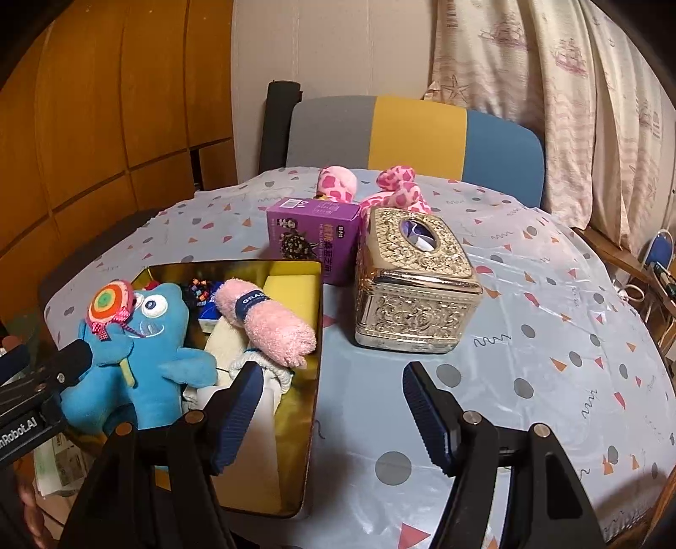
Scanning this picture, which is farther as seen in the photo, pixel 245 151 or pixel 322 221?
pixel 245 151

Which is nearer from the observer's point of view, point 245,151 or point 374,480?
point 374,480

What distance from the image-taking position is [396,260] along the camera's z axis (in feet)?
0.745

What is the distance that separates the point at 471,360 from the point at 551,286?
0.314 m

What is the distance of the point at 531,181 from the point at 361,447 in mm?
1101

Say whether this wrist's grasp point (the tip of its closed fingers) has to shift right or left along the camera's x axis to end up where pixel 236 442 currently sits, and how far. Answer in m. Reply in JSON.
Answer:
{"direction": "left", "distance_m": 0.034}

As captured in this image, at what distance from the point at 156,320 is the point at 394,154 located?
0.971 m

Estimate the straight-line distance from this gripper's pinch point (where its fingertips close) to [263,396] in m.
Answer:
0.095

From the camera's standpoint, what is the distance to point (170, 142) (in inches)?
34.32

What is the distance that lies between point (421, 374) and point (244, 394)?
0.071 m

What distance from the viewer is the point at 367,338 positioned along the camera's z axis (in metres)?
0.264

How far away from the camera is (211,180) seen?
120.7cm

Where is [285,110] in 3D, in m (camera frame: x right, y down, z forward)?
(-0.220, -0.878, 0.994)

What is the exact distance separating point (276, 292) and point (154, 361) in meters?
0.160

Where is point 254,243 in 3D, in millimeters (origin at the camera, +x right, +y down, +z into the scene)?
(-145, -95, 461)

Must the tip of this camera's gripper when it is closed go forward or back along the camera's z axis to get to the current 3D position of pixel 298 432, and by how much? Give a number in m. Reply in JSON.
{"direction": "forward", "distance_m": 0.071}

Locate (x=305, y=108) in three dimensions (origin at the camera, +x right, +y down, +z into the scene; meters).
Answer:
(-0.117, -0.824, 0.929)

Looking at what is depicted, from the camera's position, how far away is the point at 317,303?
11.20 inches

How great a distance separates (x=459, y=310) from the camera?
9.01 inches

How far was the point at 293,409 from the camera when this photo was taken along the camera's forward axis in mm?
217

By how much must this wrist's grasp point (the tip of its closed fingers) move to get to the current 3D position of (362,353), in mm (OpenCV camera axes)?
(31, 26, 142)

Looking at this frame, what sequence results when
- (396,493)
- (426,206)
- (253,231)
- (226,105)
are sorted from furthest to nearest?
(226,105)
(253,231)
(426,206)
(396,493)

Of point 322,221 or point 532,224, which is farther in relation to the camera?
point 532,224

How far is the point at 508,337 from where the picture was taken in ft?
0.953

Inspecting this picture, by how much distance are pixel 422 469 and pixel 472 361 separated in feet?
0.471

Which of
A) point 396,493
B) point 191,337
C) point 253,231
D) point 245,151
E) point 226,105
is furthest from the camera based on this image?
point 245,151

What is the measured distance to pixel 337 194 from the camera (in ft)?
1.323
